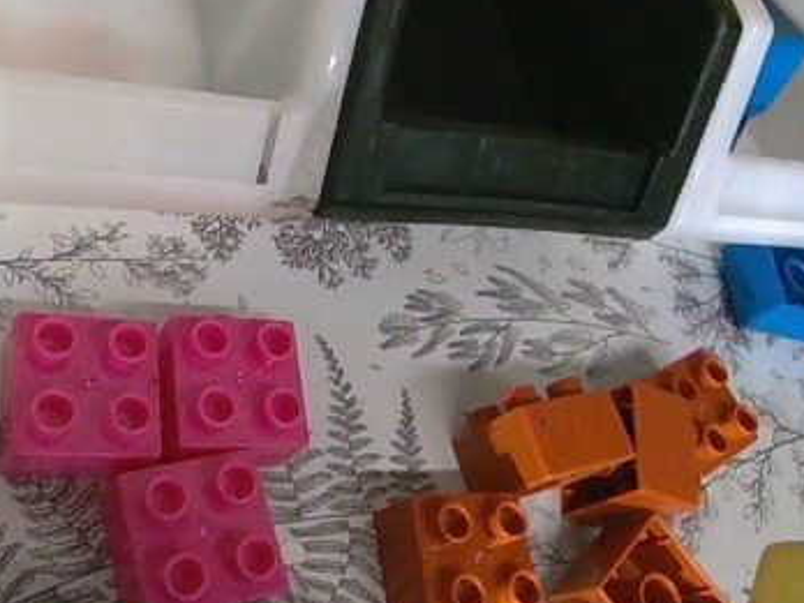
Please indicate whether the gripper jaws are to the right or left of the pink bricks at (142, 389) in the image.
right
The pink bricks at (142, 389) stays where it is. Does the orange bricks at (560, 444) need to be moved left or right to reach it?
left
